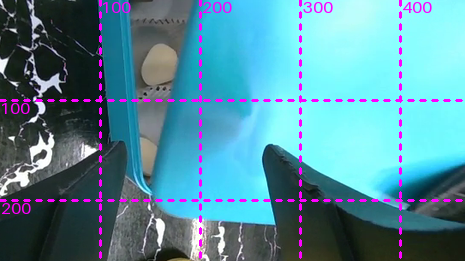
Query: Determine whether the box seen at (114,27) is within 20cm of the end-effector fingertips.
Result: Yes.
